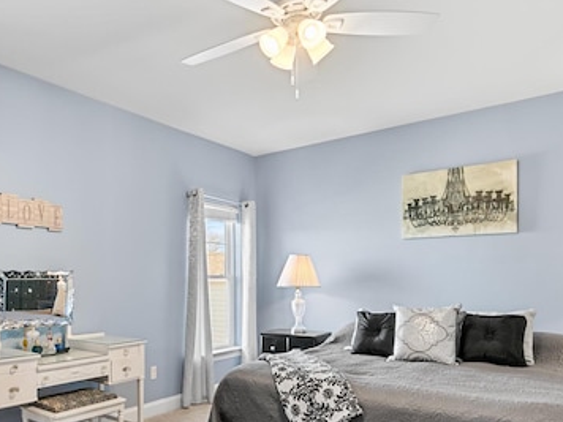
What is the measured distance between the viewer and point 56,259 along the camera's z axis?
3.35 m

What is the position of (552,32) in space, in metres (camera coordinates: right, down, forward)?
(1.49, -0.98, 3.31)

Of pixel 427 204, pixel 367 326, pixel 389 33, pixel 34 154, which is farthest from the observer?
pixel 427 204

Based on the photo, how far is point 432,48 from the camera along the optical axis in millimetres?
3382

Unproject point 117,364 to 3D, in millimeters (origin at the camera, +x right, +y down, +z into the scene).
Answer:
(-1113, 1045, 3170)

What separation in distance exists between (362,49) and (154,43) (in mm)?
1263

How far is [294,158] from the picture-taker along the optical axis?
18.0 ft

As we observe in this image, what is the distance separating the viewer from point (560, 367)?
3393 mm

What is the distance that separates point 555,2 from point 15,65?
10.2 ft

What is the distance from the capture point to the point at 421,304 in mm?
4626

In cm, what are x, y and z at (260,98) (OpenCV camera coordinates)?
(-19, -85, 404)

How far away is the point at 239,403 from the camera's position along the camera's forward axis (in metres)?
2.87

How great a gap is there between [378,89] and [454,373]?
2086mm

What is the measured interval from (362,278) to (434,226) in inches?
30.8

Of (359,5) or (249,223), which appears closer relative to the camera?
(359,5)

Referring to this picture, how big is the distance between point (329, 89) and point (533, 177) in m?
1.77

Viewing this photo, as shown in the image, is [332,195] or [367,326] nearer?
[367,326]

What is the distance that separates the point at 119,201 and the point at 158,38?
4.76 ft

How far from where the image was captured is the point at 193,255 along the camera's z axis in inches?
178

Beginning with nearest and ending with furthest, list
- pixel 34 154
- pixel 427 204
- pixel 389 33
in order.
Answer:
pixel 389 33
pixel 34 154
pixel 427 204

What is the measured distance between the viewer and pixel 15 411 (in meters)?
2.92

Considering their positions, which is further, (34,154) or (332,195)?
(332,195)

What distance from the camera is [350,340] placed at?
13.7ft
